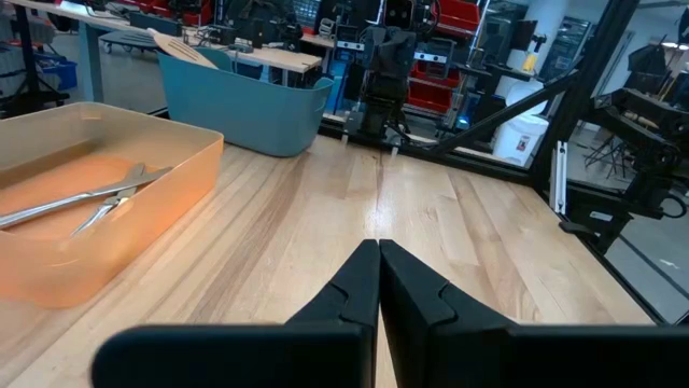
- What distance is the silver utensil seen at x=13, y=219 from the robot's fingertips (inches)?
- approximately 14.4 inches
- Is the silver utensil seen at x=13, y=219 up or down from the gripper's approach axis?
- down
